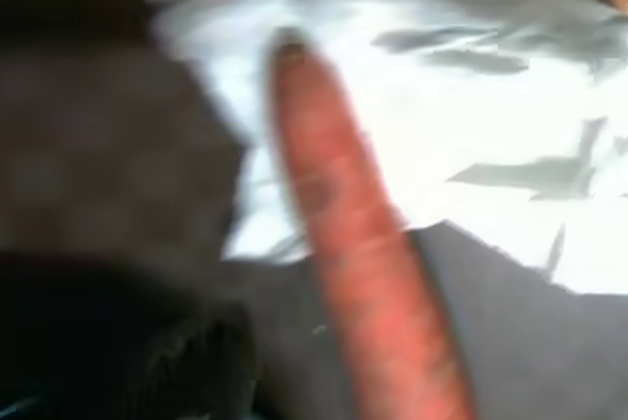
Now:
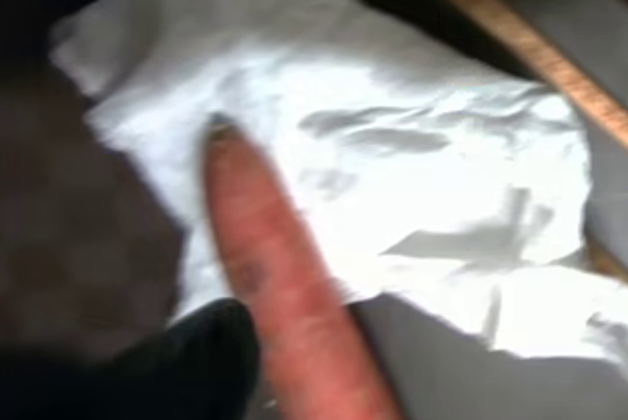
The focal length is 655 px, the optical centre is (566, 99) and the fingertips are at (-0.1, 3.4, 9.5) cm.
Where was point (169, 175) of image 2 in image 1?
[236, 88]
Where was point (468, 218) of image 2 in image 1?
[535, 149]
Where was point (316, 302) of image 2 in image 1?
[380, 225]
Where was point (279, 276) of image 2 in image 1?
[346, 196]
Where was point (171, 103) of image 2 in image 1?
[242, 13]
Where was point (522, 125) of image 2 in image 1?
[606, 52]
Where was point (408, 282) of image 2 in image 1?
[467, 212]
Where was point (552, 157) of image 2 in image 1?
out of view
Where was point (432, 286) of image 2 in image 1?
[492, 217]
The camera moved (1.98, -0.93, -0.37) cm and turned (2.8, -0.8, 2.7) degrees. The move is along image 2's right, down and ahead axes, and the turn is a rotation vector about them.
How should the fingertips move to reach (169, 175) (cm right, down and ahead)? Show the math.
Match in image 1: (236, 88)
Lens distortion: small
Without the rotation = (236, 88) rotated by (-2.8, 0.8, -2.7) degrees = (248, 135)
Shift in x = 248 - 169 = 79 px
Pixels from centre = 248 - 566 = -318 px
Depth = (focal length × move right - pixels from centre × move ahead) / shift = (655 × 1.98 - (-318) × (-0.37)) / 79 = (1296.9 - 117.66) / 79 = 1179.24 / 79 = 14.9 cm
Right of the camera ≈ -9.2 cm
Down from the camera ≈ 1.8 cm
From the fingertips = (right, down, depth) - fingertips = (-9.2, 1.8, 14.9) - (-0.1, 3.4, 9.5) = (-9.1, -1.6, 5.4) cm
Between the fingers? no
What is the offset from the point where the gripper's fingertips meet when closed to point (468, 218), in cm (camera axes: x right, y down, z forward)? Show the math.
Match in image 1: (535, 149)
Lens distortion: small
Without the rotation = (535, 149) rotated by (-2.8, 0.8, -2.7) degrees = (547, 182)
Shift in x = 547 - 468 = 79 px
Pixels from centre = 547 - 566 = -19 px
Depth = (focal length × move right - pixels from centre × move ahead) / shift = (655 × 1.98 - (-19) × (-0.37)) / 79 = (1296.9 - 7.03) / 79 = 1289.87 / 79 = 16.3 cm
Right of the camera = (x - centre x) × depth / focal length = (468 - 566) × 16.3 / 655 = -2.4 cm
Down from the camera = (y - centre y) × depth / focal length = (218 - 99) × 16.3 / 655 = 3.0 cm
From the fingertips = (right, down, depth) - fingertips = (-2.4, 3.0, 16.3) - (-0.1, 3.4, 9.5) = (-2.3, -0.4, 6.8) cm
Between the fingers? no
